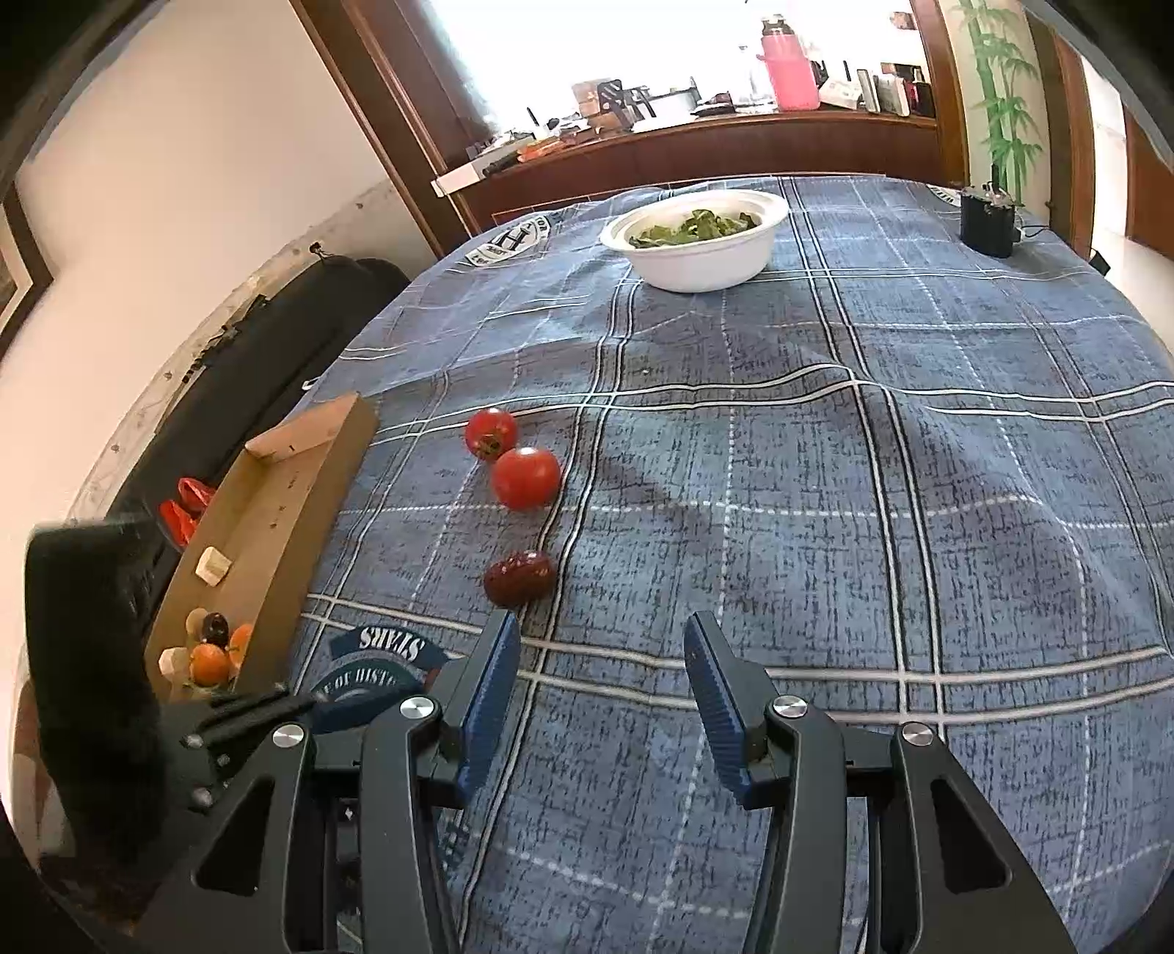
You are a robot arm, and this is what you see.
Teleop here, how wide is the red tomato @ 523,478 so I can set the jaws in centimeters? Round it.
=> 4 cm
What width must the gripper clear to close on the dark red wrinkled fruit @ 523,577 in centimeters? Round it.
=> 2 cm
